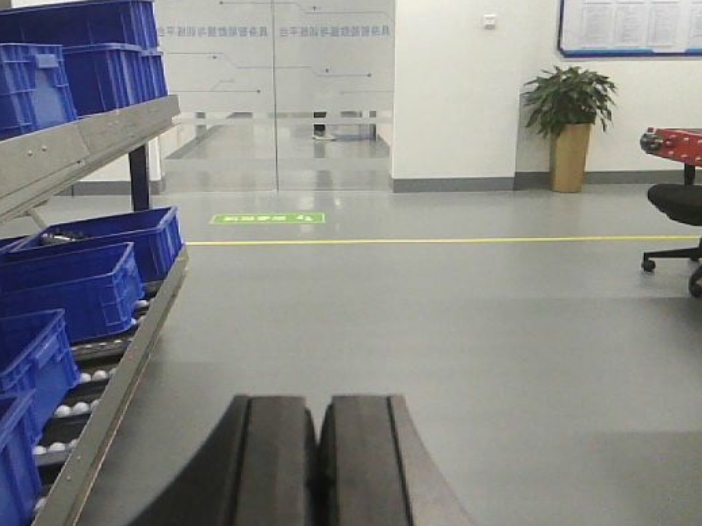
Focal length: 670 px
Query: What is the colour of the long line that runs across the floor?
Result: The long line across the floor is yellow.
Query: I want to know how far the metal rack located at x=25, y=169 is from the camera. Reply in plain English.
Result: The z-distance from the camera to the metal rack located at x=25, y=169 is 93 cm.
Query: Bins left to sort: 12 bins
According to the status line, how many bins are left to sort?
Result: There are 12 bins left to sort.
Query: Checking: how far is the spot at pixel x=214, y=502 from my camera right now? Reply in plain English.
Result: The photo places the spot at pixel x=214, y=502 at a depth of 9 cm.
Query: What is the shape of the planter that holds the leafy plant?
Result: The planter is tall and roughly cylindrical, tapering slightly towards its base.
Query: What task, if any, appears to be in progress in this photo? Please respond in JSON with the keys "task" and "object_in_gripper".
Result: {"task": "none evident; the gripper is facing an open floor area", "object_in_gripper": null}
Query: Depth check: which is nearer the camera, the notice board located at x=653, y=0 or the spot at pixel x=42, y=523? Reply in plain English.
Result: Of the spot at pixel x=42, y=523 and the notice board located at x=653, y=0, the one nearer the lens is the spot at pixel x=42, y=523.
